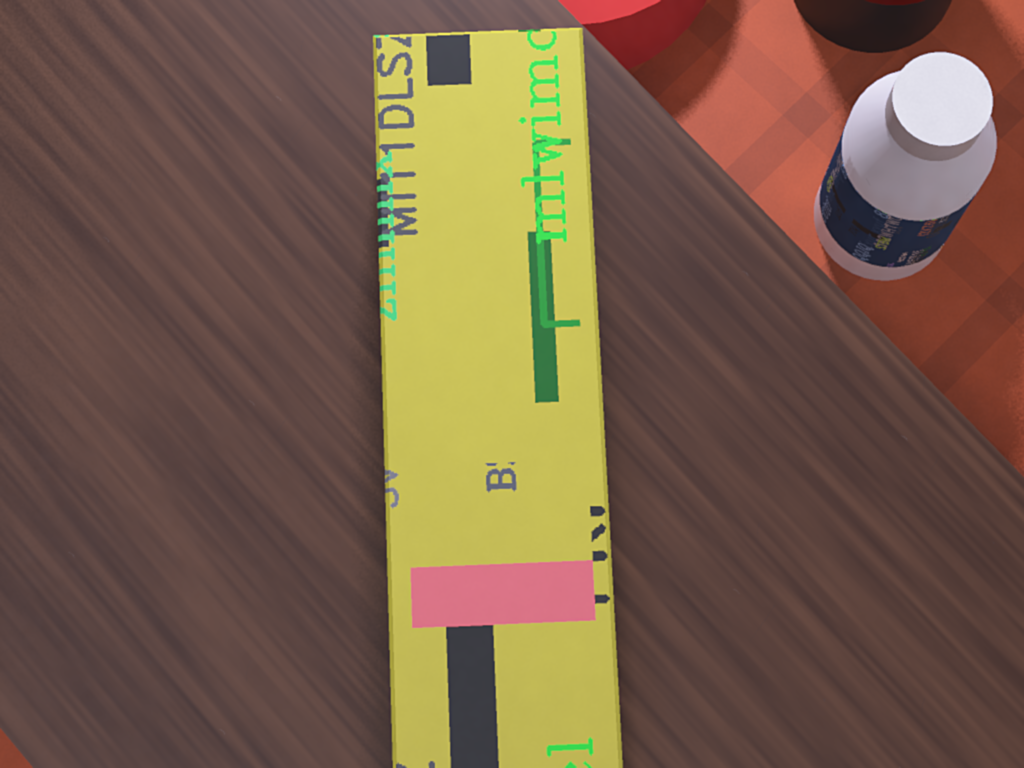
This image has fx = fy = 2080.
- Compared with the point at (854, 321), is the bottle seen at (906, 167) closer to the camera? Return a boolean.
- false
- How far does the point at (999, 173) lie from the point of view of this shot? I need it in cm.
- 73.1 centimetres
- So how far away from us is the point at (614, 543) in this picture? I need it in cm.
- 44.6 centimetres
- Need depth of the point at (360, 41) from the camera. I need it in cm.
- 47.5 centimetres
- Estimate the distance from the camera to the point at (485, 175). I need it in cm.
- 42.5 centimetres
